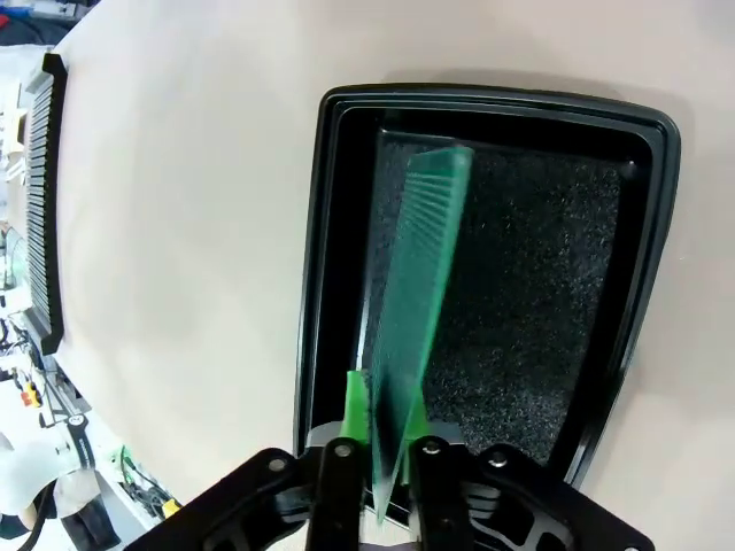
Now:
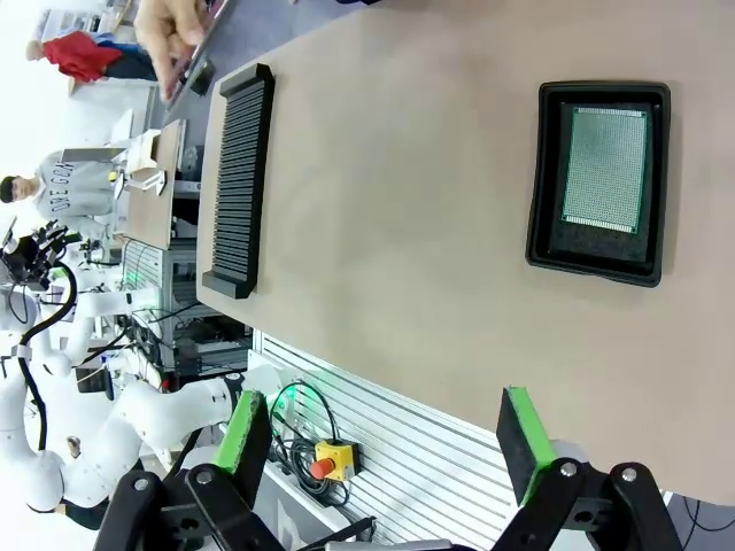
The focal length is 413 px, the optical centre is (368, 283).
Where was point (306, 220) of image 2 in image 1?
[85, 272]
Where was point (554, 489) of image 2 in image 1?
on the gripper
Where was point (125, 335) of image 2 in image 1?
[13, 334]
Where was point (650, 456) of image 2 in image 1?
out of view
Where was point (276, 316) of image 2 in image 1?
[82, 379]
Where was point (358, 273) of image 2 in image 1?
[131, 363]
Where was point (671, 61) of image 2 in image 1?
[676, 39]
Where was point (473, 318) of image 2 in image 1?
hidden
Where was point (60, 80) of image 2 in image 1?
out of view
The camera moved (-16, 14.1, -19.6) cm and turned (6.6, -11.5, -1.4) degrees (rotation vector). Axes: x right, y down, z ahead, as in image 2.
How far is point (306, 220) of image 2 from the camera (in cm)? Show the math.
In image 1: (85, 272)
Lens distortion: too large to triangulate
Estimated depth ≈ 69.9 cm
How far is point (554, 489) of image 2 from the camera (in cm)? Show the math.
In image 1: it moves with the camera, so can't triangulate
Estimated depth ≈ 8.4 cm
